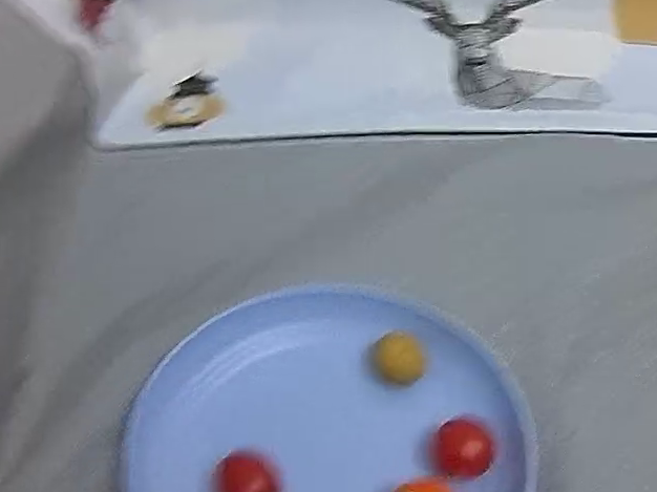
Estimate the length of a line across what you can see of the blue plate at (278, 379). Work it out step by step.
Real span ~ 19.8 cm
Edge pixels: (124, 440), (528, 412)
Span in pixels = sqrt((528 - 124)**2 + (440 - 412)**2) = 405 px
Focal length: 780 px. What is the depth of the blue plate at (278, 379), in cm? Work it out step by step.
Depth = focal length * real span / span in pixels = 780 * 19.8 / 405 = 38.1 cm
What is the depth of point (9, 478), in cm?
35.7
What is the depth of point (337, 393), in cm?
40.2
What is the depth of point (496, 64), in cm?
59.5
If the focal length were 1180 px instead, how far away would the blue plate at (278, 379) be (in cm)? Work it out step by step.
Depth = focal length * real span / span in pixels = 1180 * 19.8 / 405 = 57.7 cm
